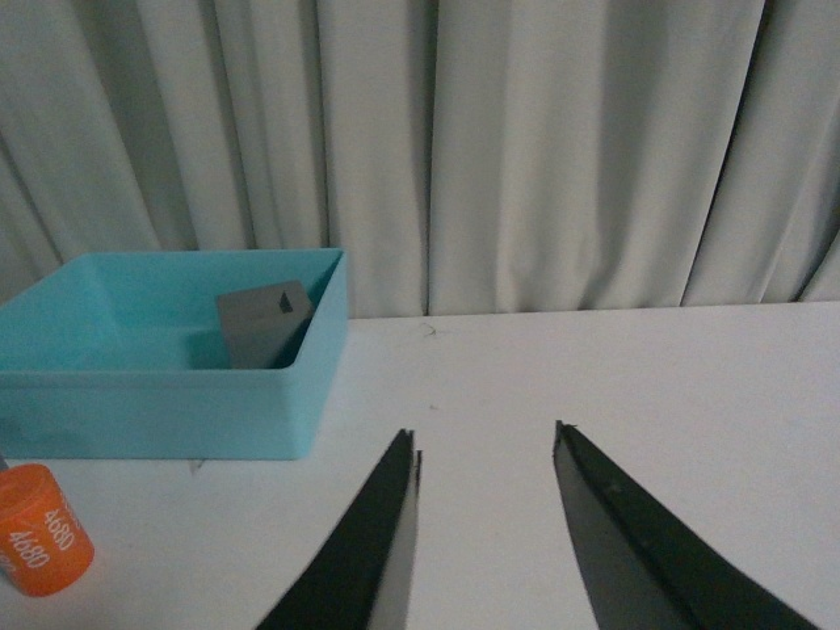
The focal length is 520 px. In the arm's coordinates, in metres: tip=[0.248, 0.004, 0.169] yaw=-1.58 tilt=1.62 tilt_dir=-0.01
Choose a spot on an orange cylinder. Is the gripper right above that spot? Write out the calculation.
Orange cylinder: pixel (40, 529)
Going straight down, the gripper lands: below the image
Gap right in the image: about -0.256 m
Gap up in the image: about 0.150 m
Image right, in the arm's axes = (cos(yaw), sin(yaw)) = (cos(-1.58), sin(-1.58)) = (-0.009, -1.000)
Image up, in the arm's axes = (-sin(yaw), cos(yaw)) = (1.000, -0.009)
Move = gap right * image right + gap up * image up = -0.256 * (-0.009, -1.000) + 0.150 * (1.000, -0.009) = (0.152, 0.255) m
New position = tip + move = (0.248, 0.004) + (0.152, 0.255) = (0.400, 0.259) m
Distance to move = sqrt(0.152^2 + 0.255^2) = 0.297 m
Lined up (within 0.02 m)? 0.297 >= 0.02, so no
